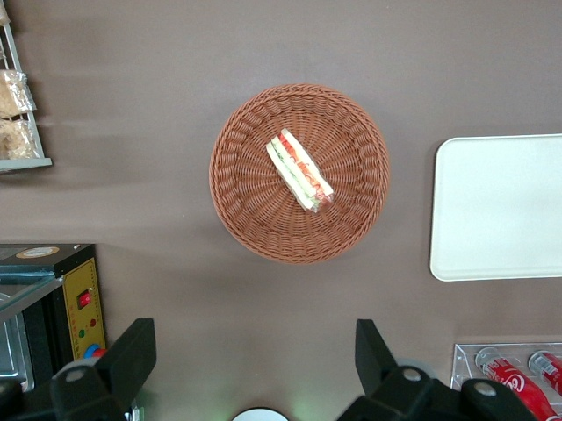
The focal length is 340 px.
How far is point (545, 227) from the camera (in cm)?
62.6
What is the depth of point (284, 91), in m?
0.52
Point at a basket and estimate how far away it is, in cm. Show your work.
Pixel: (256, 206)
Edge pixels: (299, 84), (299, 263)
Span in the image = 263 - 84 = 179 px
Real span ≈ 29.1 cm
Depth = focal length * real span / span in the image = 340 * 29.1 / 179 = 55.3 cm
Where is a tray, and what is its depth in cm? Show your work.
Pixel: (498, 184)
Edge pixels: (496, 137), (496, 278)
Span in the image = 278 - 137 = 141 px
Real span ≈ 26.5 cm
Depth = focal length * real span / span in the image = 340 * 26.5 / 141 = 63.9 cm
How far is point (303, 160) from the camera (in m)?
0.52
